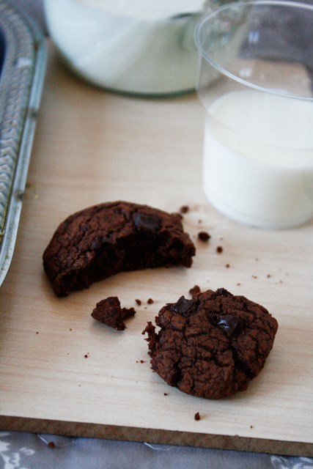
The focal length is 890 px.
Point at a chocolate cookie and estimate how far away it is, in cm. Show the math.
Location: (114, 244)
Endpoints: (44, 259), (183, 231)
Span in pixels = sqrt((183 - 44)^2 + (259 - 231)^2) = 142 px
Actual span: about 6.8 cm
Depth = focal length * actual span / span in pixels = 890 * 6.8 / 142 = 42.6 cm
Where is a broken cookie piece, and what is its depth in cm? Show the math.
Location: (211, 344)
Endpoints: (149, 354), (275, 332)
Span in pixels = sqrt((275 - 149)^2 + (354 - 332)^2) = 128 px
Actual span: about 5.4 cm
Depth = focal length * actual span / span in pixels = 890 * 5.4 / 128 = 37.5 cm
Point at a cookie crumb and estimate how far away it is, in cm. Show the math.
Location: (112, 313)
Endpoints: (94, 308), (133, 315)
Span in pixels = sqrt((133 - 94)^2 + (315 - 308)^2) = 40 px
Actual span: about 1.8 cm
Depth = focal length * actual span / span in pixels = 890 * 1.8 / 40 = 40.0 cm
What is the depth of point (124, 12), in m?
0.510
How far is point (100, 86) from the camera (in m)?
0.565
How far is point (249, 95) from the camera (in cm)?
45.6
